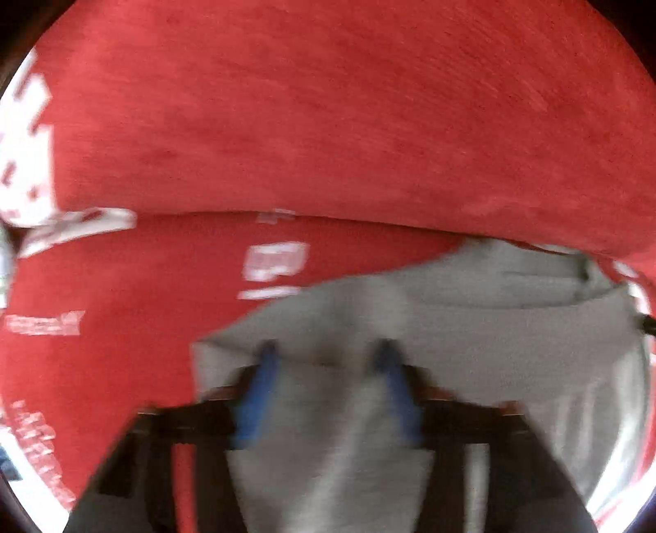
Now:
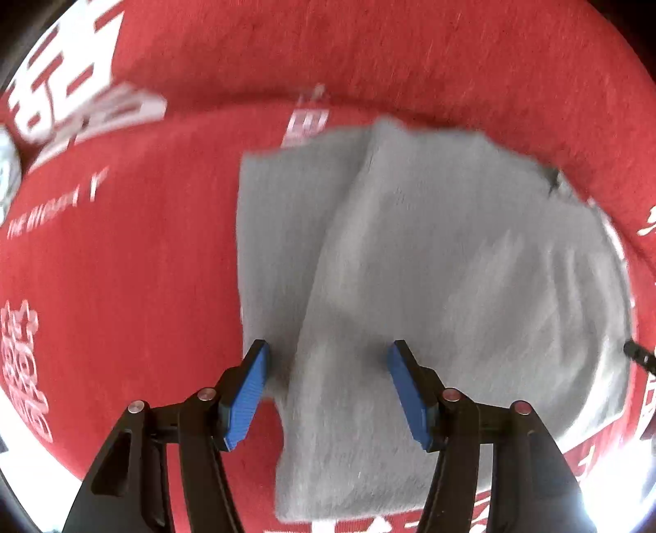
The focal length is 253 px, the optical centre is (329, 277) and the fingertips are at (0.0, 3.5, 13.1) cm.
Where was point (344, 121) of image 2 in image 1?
[323, 242]
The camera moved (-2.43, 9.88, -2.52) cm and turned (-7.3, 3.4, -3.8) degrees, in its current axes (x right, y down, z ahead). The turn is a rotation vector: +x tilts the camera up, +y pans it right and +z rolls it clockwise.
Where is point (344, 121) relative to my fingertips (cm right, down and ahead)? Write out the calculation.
Same point in image 1: (323, 242)
Lens distortion: too large to triangulate
Estimated depth: about 21.2 cm
Right of the camera: about 1.4 cm
Down from the camera: about -15.2 cm
Offset = (right, down, depth) - fingertips = (1.4, -15.2, 21.2) - (0.0, 3.5, 13.1) = (1.4, -18.7, 8.1) cm
Would the fingertips close on that exact spot? no
